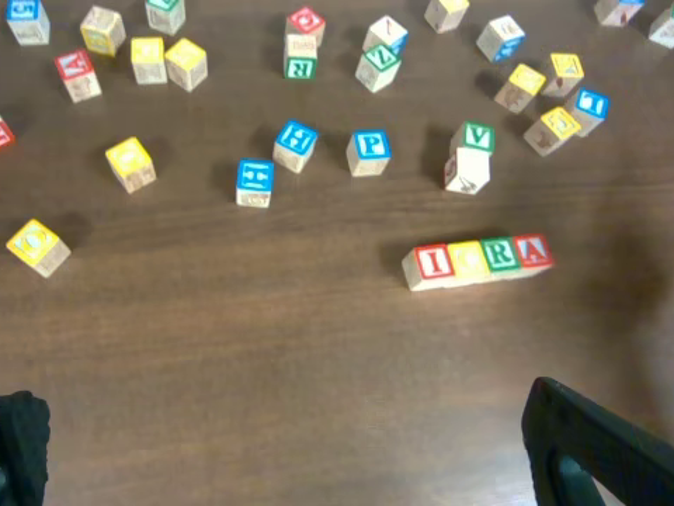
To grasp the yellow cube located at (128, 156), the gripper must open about 3 cm.
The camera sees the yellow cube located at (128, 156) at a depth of 40 cm.
